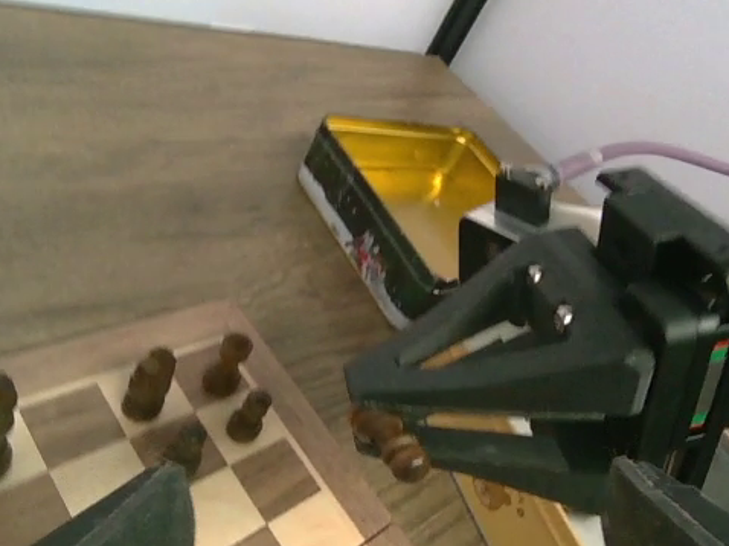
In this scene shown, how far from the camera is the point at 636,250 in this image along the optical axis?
0.512ft

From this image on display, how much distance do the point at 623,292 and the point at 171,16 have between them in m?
0.57

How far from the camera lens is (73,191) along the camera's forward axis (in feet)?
1.20

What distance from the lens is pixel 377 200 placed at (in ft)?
1.31

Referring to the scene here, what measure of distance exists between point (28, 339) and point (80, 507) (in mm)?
101

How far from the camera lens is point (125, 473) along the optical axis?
0.24m

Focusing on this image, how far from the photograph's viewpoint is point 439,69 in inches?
31.05

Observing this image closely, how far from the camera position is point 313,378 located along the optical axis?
0.34m

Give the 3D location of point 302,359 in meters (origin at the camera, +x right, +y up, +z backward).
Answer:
(-0.036, -0.050, -0.349)

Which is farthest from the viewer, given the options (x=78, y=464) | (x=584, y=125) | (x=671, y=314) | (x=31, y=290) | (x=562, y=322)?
(x=584, y=125)

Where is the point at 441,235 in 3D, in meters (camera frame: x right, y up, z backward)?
(0.065, 0.031, -0.501)

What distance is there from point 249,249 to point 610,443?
10.89 inches

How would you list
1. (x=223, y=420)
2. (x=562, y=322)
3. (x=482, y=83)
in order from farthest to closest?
1. (x=482, y=83)
2. (x=223, y=420)
3. (x=562, y=322)

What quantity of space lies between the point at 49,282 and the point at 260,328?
0.11 m

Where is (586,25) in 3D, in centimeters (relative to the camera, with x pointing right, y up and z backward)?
(27.0, 30.2, -71.5)

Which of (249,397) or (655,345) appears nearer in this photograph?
(655,345)

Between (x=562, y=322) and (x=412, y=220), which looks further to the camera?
(x=412, y=220)

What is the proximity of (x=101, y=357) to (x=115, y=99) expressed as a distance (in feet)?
0.82

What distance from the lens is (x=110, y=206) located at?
1.212 feet

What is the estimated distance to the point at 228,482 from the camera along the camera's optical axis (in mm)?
252

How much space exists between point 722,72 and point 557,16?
21.6 centimetres

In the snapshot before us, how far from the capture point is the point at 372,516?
10.55 inches
